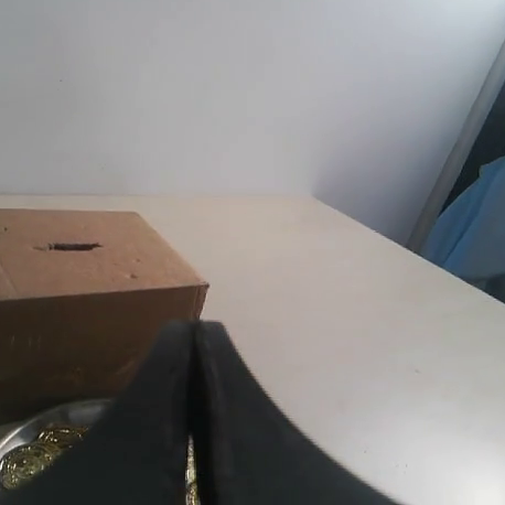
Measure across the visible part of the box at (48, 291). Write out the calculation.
True size: about 15.6 cm
Edges: (32, 209), (69, 400)
Size in the image = sqrt((69 - 32)^2 + (400 - 209)^2) = 195 px
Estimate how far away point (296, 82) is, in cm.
95.7
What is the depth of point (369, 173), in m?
1.253
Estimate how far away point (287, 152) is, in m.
1.038
